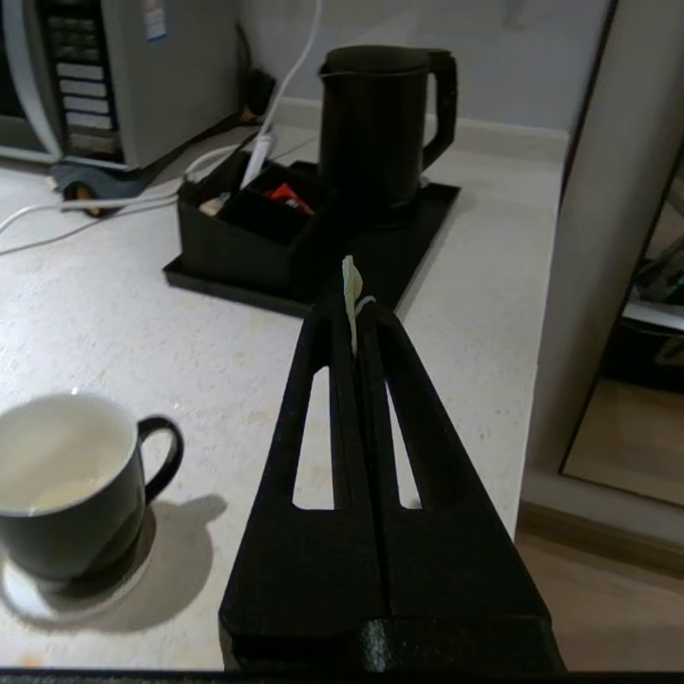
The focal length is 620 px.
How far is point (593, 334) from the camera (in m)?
1.081
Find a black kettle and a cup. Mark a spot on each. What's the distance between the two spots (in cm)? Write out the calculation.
Black kettle: pixel (374, 158), depth ≈ 70.0 cm
Cup: pixel (49, 533), depth ≈ 30.8 cm
Gap across the image ≈ 37.7 cm
Depth gap = 70.0 − 30.8 = 39.2 cm
Distance = √(gap across the image² + depth gap²) = √(37.7² + 39.2²) = 54.4 cm
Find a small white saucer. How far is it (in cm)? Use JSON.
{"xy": [53, 606], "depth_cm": 36.1}
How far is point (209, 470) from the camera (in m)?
0.446
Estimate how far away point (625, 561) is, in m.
1.290
